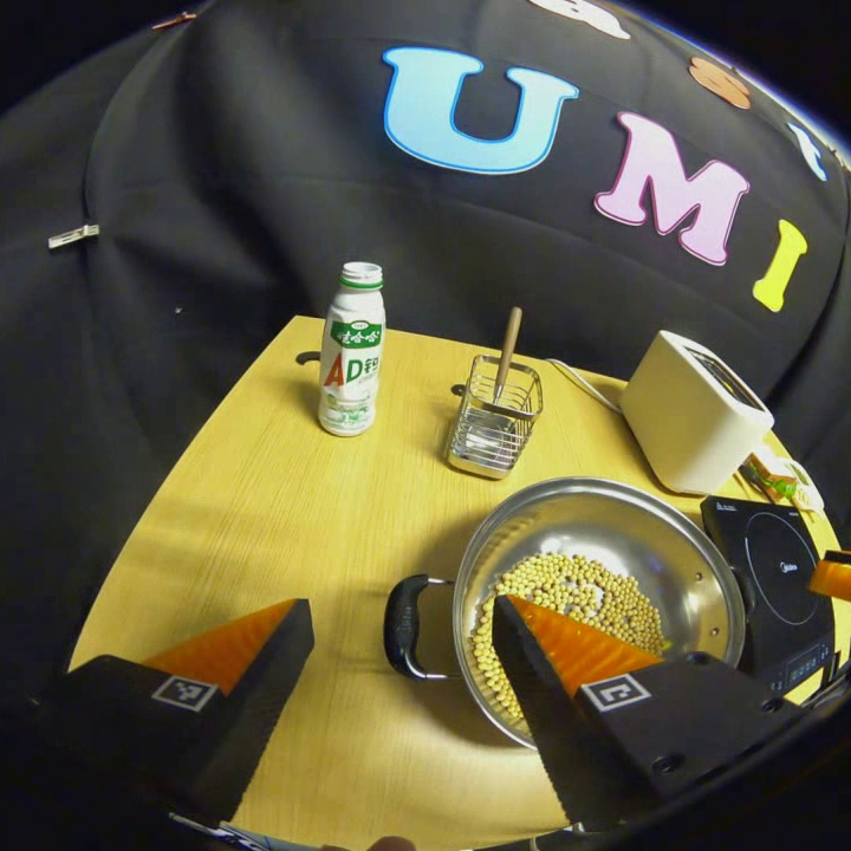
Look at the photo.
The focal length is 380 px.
[request] Between the drink bottle seen at (x=350, y=355) and the steel pot seen at (x=651, y=526), how far is it, in inches?
[reply] 13.4 inches
[request] Width of the drink bottle seen at (x=350, y=355) please. In inches, please.
[reply] 2.3 inches
